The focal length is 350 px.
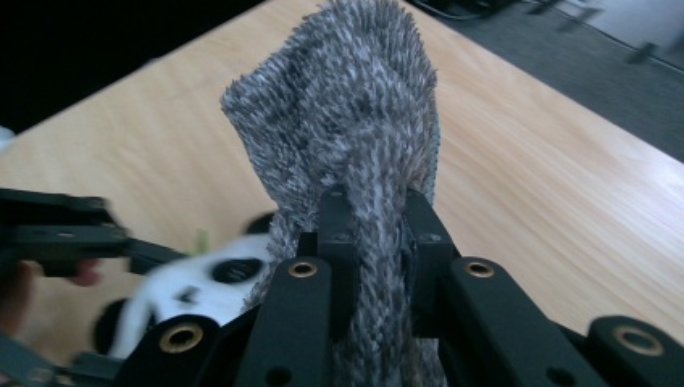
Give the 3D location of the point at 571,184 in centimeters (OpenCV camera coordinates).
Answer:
(18.8, -0.7, 28.3)

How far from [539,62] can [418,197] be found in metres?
1.393

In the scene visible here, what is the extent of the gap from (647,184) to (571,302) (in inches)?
4.91

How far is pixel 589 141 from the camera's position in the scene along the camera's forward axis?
30.3cm

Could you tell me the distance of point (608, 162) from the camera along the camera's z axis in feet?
0.954

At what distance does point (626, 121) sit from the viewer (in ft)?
3.514

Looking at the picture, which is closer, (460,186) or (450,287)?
(450,287)

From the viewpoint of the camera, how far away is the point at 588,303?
0.238 metres

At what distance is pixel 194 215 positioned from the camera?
30.0cm

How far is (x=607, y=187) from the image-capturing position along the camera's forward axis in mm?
280

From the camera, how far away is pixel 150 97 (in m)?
0.378

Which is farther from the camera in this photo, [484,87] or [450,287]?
[484,87]

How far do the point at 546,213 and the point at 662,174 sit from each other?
103 mm

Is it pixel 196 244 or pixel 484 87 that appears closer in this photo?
pixel 196 244

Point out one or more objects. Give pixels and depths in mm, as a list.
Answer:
- grey knitted cloth [355,136]: 95 mm

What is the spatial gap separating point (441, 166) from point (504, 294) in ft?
0.814

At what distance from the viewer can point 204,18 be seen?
1.586ft

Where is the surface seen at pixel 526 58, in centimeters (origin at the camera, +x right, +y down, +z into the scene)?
(65.9, -47.7, 123.8)
